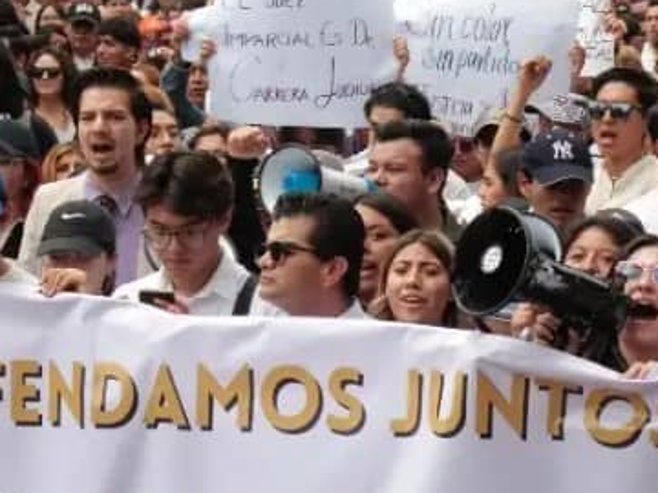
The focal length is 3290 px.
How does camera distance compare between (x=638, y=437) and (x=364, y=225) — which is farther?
(x=364, y=225)

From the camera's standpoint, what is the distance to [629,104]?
10393 millimetres

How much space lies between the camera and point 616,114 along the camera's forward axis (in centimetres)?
1032

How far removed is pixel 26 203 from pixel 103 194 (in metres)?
0.58

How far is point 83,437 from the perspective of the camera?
576 centimetres

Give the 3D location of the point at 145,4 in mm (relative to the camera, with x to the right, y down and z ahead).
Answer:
(-1833, -2420, 33100)

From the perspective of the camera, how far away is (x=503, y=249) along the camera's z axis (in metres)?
6.10

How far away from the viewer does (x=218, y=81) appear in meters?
12.2

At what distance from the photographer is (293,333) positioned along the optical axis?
18.7 ft

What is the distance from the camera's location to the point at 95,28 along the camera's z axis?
16244mm

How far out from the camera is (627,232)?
739 centimetres

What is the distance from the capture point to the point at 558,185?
931 centimetres

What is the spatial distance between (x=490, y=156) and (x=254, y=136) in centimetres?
114

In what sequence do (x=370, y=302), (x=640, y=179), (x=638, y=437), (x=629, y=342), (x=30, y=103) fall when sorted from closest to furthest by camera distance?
(x=638, y=437), (x=629, y=342), (x=370, y=302), (x=640, y=179), (x=30, y=103)

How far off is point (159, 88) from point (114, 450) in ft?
26.9

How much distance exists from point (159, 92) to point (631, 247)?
613 cm

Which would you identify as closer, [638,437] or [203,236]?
[638,437]

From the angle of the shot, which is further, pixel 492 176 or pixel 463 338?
pixel 492 176

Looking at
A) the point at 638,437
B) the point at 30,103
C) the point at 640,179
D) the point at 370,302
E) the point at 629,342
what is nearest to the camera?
the point at 638,437

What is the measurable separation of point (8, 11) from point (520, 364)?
13241 mm

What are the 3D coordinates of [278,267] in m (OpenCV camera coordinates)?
(-0.10, 0.04, 6.84)

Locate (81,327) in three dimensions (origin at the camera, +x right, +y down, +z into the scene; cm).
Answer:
(-43, 14, 580)

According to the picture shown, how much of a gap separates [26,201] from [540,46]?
288 centimetres
